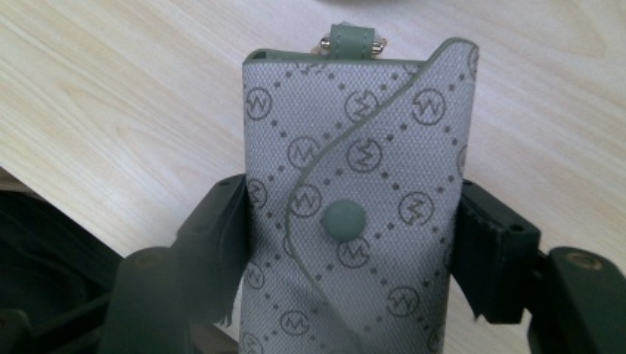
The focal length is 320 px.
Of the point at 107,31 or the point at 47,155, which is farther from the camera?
the point at 47,155

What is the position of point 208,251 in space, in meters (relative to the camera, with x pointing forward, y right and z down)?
(0.066, -0.021, 0.015)

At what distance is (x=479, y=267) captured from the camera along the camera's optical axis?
0.242 ft

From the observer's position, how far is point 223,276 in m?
0.070

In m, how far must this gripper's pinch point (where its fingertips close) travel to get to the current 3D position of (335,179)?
0.036

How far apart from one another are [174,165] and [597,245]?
0.747ft

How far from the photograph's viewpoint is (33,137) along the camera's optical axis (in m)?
0.200

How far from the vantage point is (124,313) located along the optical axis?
0.052 meters

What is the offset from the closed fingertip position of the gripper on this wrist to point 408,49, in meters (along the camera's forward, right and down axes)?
(0.044, 0.038, -0.069)

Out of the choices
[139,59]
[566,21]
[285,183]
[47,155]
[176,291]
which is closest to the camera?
[176,291]

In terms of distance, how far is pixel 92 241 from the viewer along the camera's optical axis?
0.260m

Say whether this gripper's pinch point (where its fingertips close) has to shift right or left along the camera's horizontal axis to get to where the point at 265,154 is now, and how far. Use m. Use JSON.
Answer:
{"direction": "left", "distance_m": 0.021}

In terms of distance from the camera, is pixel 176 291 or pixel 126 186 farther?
pixel 126 186

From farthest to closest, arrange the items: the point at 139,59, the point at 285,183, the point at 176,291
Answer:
the point at 139,59 → the point at 285,183 → the point at 176,291

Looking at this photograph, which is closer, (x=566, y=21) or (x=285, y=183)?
(x=285, y=183)

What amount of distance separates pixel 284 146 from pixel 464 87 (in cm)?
4.4

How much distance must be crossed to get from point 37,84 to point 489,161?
0.858ft

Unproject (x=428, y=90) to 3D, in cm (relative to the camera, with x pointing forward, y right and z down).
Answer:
(7.4, 2.7, -2.0)

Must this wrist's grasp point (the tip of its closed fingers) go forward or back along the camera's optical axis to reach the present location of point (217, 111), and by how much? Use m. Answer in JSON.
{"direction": "forward", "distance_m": 0.065}

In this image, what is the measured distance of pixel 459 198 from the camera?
0.082 meters

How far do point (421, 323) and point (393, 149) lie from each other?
49mm

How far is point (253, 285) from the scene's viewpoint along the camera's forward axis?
0.089 metres

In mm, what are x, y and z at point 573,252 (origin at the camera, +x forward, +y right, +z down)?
(65, 53, 16)

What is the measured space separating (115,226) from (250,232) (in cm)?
15.6

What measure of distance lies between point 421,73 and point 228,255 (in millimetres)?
61

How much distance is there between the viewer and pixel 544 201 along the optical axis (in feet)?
0.522

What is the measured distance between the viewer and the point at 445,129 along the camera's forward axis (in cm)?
7.5
